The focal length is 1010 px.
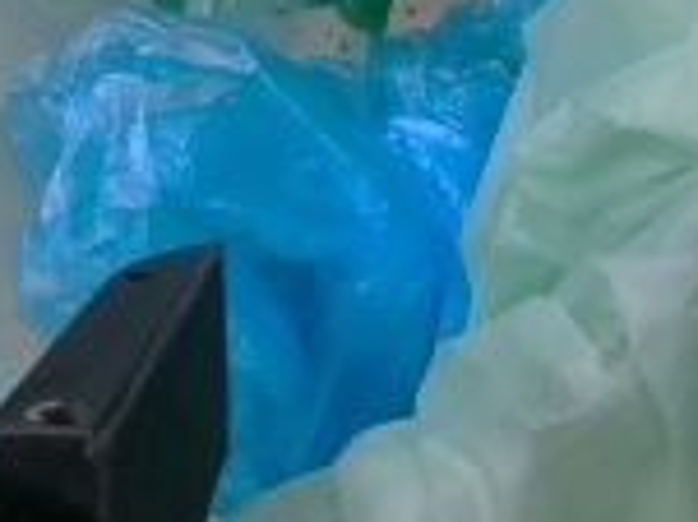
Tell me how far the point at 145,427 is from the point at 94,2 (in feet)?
0.414

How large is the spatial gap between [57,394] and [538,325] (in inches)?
1.52

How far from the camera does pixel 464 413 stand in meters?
0.082

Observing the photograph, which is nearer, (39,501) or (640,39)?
(39,501)

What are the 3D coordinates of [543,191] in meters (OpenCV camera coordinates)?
(0.018, -0.006, 0.092)

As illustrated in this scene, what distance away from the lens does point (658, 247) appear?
3.25 inches

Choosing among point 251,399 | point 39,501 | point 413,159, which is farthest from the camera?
point 413,159

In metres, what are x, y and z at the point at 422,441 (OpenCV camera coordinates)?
(0.006, 0.015, 0.083)

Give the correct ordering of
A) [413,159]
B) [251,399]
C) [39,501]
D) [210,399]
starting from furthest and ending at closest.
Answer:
1. [413,159]
2. [251,399]
3. [210,399]
4. [39,501]

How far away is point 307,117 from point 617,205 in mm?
66

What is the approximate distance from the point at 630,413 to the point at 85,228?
81 millimetres

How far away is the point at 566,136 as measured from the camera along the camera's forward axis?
9.0cm

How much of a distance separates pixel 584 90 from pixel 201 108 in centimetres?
6.5

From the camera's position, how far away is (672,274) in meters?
0.080

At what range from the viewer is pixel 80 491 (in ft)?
0.222

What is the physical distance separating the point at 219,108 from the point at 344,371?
0.040 meters

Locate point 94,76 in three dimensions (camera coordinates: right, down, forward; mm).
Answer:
(-37, -27, 150)

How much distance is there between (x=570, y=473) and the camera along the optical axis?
0.078 meters

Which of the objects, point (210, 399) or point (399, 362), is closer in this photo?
point (210, 399)

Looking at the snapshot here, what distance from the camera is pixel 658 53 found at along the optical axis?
90 millimetres

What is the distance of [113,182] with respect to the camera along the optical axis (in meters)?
0.135

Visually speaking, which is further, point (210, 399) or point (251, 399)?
point (251, 399)

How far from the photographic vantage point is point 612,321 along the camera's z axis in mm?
81
